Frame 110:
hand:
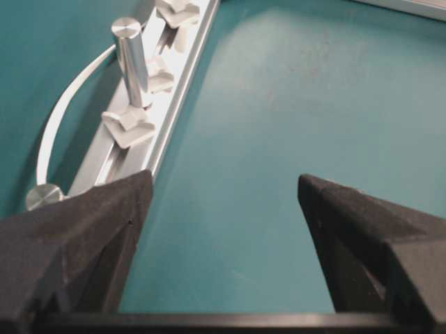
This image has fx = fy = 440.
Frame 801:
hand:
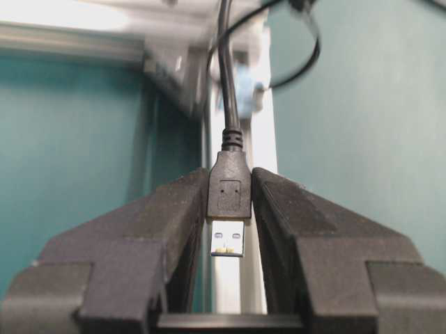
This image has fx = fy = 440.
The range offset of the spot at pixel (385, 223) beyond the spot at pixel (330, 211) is 13 cm.
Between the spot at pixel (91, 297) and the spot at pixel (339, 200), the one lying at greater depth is the spot at pixel (339, 200).
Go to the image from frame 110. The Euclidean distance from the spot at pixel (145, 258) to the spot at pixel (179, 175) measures 5 cm.
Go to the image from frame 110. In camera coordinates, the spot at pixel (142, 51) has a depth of 18 cm.
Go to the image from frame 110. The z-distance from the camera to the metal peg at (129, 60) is 18 cm.
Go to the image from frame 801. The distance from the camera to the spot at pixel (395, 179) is 23 cm.
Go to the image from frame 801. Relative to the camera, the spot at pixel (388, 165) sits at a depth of 24 cm.
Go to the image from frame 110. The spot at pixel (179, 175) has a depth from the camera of 23 cm.
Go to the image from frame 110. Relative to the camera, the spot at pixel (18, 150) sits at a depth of 24 cm.
